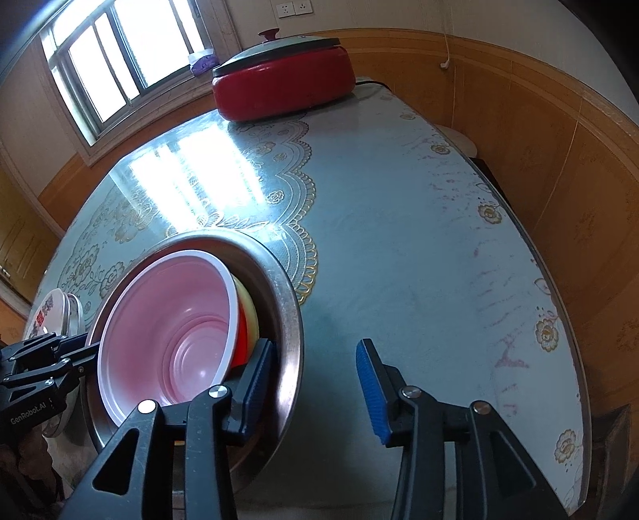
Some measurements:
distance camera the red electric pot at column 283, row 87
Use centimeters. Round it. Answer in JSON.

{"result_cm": 35}

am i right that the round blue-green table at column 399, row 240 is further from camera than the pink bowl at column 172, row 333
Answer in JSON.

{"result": true}

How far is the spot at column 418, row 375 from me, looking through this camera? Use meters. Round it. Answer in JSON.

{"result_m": 0.13}

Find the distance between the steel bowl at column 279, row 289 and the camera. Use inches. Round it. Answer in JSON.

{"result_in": 5}

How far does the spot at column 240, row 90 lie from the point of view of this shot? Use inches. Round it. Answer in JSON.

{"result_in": 14}

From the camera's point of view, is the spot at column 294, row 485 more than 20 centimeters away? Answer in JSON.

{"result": false}

